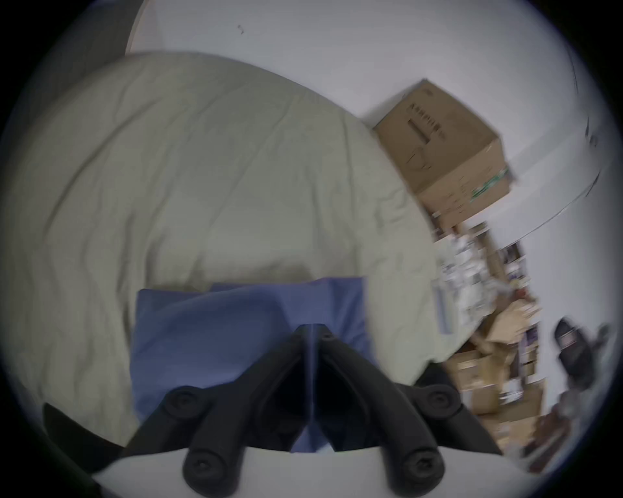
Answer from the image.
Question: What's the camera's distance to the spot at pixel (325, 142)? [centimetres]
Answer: 44.0 centimeters, roughly.

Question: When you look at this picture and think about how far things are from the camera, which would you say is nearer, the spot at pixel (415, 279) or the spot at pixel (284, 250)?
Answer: Should be the spot at pixel (284, 250).

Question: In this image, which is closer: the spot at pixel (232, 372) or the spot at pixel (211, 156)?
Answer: Pretty sure it's the spot at pixel (232, 372).

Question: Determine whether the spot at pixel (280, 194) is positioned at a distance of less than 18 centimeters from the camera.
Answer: No.

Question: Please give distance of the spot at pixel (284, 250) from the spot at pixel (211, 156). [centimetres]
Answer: About 18.1 centimeters apart.

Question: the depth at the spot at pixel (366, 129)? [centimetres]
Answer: Somewhere near 81.3 centimeters.

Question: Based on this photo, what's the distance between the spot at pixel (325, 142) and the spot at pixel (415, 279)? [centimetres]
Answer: I get 41.3 centimeters.

